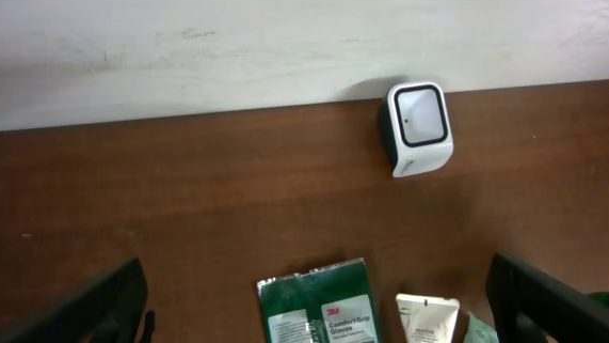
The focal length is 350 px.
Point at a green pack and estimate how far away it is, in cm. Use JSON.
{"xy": [316, 303], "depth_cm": 43.7}
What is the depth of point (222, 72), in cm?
46.1
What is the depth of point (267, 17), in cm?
38.3
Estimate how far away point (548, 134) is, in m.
0.612
